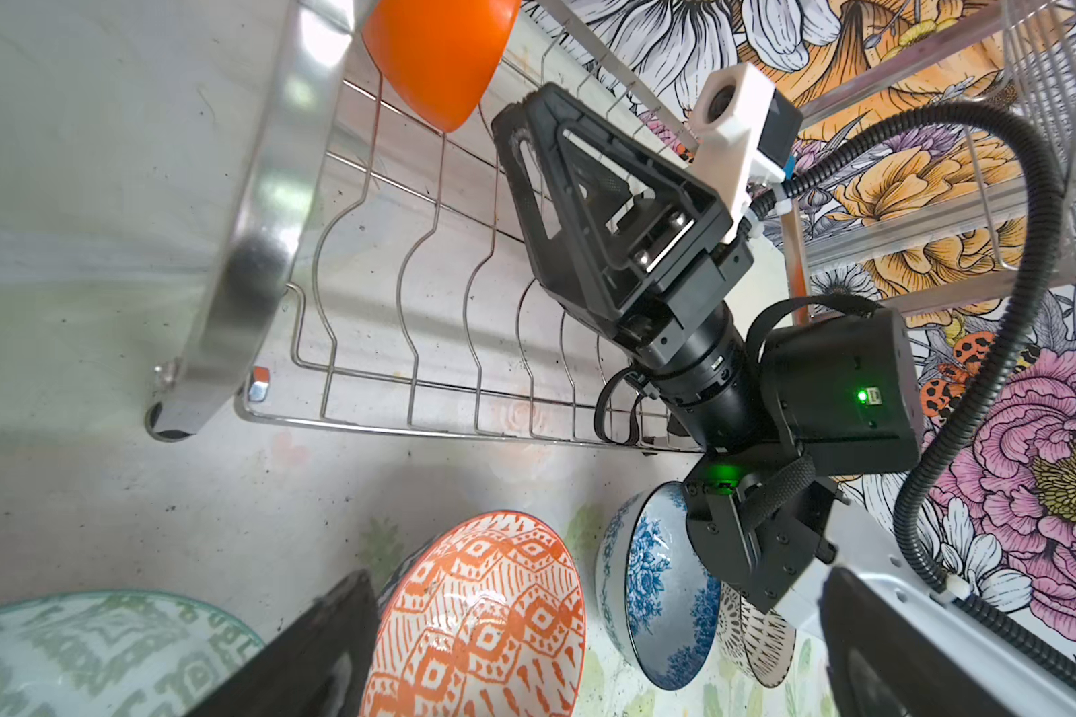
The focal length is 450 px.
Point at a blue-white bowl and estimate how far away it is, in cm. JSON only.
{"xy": [655, 588], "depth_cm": 35.4}
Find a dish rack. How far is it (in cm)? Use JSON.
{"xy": [382, 323], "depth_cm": 24.6}
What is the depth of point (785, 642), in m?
0.42
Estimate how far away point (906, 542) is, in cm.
20.5
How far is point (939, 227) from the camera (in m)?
0.70
